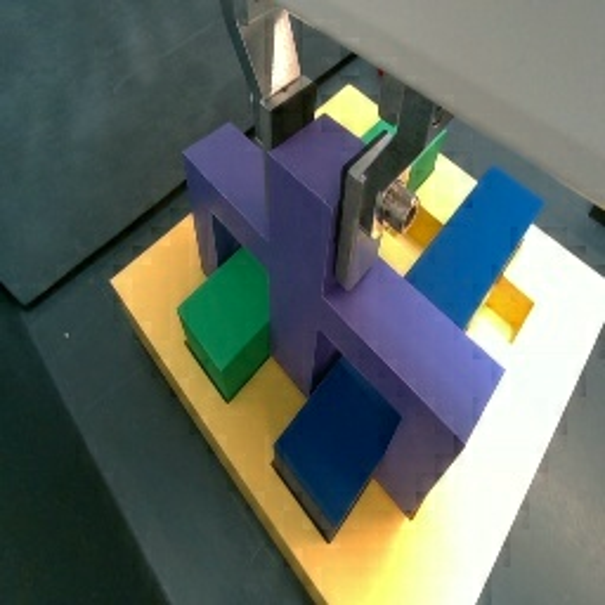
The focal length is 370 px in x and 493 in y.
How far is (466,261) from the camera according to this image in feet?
0.680

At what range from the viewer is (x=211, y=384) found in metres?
0.203

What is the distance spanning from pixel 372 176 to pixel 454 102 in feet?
0.154

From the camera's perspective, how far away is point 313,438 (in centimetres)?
16.2

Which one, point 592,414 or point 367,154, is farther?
point 592,414

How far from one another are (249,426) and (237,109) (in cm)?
25.0

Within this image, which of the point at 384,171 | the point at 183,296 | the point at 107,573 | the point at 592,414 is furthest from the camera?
the point at 592,414

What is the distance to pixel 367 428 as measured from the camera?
0.165 m

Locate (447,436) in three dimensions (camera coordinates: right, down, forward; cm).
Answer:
(5.2, 3.3, 12.5)

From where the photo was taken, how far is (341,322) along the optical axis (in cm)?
14.3

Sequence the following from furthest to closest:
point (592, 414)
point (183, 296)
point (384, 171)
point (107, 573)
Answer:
point (592, 414), point (183, 296), point (107, 573), point (384, 171)

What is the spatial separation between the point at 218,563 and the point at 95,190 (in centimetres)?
23.0

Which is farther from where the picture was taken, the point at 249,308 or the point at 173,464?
the point at 173,464

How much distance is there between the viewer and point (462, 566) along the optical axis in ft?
0.551

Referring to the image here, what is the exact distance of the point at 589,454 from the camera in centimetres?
24.4

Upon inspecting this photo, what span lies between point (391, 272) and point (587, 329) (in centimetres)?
15.7

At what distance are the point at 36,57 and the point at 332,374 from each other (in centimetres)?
27.5

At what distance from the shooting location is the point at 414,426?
138 mm

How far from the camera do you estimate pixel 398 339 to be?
0.452 feet

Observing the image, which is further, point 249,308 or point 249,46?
point 249,308

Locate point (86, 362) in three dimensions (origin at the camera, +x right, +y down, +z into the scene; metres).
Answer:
(-0.150, 0.031, 0.263)

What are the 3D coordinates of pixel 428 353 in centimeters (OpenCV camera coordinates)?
(4.9, 1.3, 13.5)

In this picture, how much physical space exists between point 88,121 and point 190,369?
18.8cm
